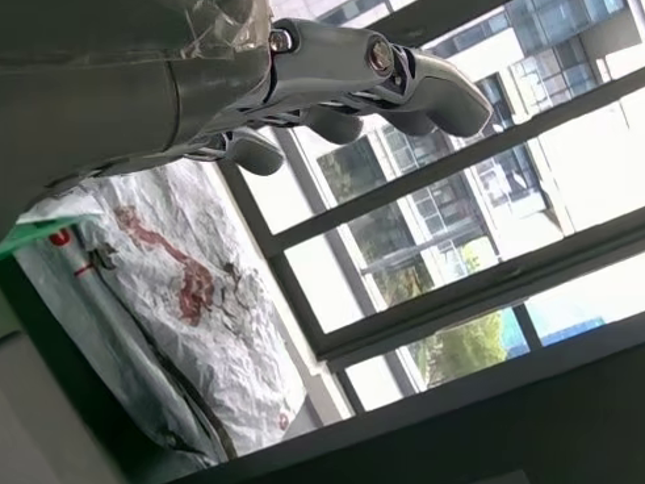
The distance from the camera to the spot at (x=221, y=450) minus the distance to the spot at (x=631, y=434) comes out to 22.4 cm.
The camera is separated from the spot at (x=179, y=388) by 53.3 cm.
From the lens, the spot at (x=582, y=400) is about 32.8 cm away.
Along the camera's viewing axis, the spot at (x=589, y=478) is 33.7 cm out.
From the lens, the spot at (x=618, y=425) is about 32.7 cm away.
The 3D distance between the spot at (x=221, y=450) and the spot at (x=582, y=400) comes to 35.5 cm.
